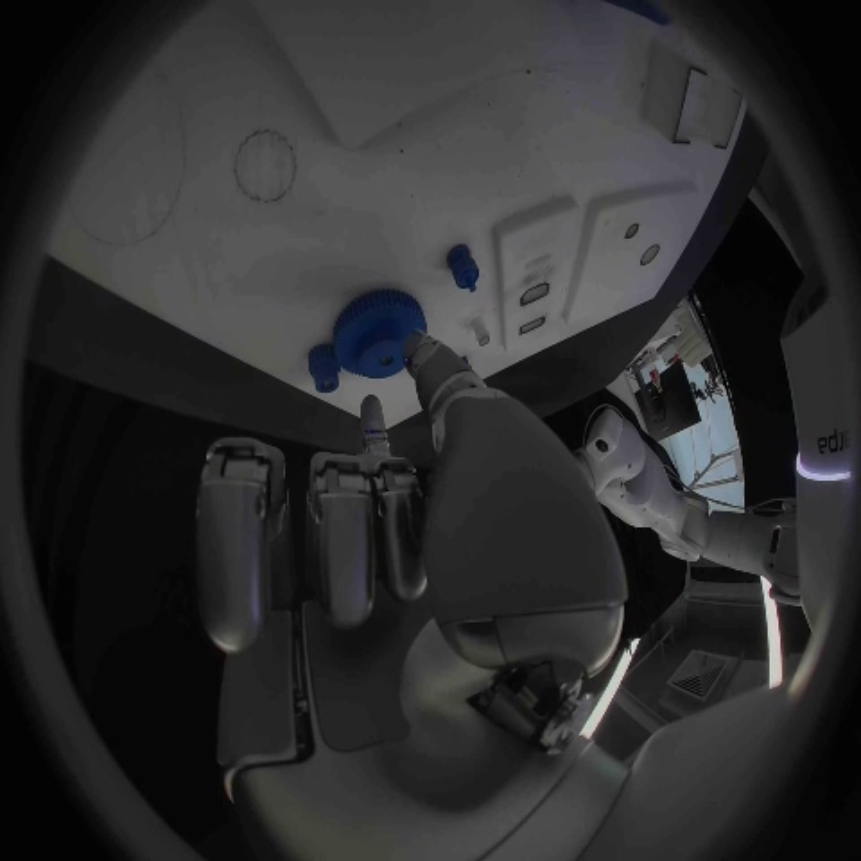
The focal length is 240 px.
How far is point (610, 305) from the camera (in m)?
0.201
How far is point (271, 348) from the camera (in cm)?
13.0
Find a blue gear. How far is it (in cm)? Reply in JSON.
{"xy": [372, 330], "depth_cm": 13.2}
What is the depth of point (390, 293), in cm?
12.9
